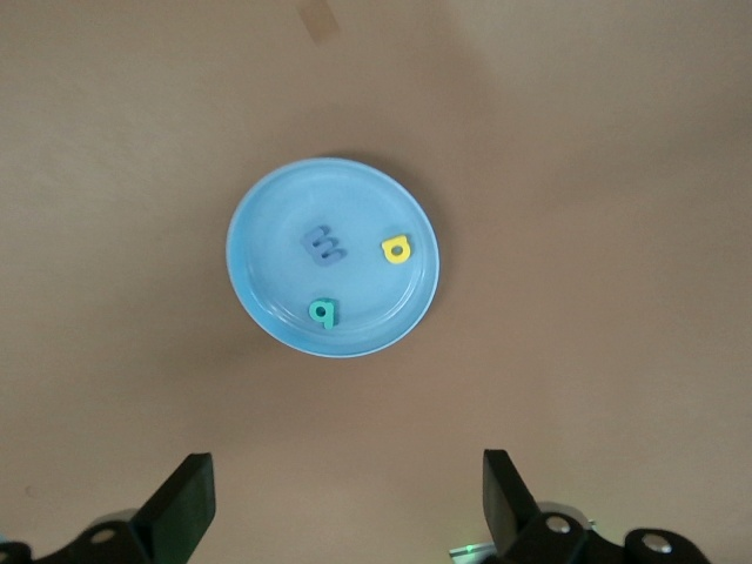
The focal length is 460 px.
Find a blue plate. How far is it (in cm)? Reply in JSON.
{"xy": [333, 249], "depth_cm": 44.1}
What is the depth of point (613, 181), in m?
0.406
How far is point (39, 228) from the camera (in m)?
0.451
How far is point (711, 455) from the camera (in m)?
0.529
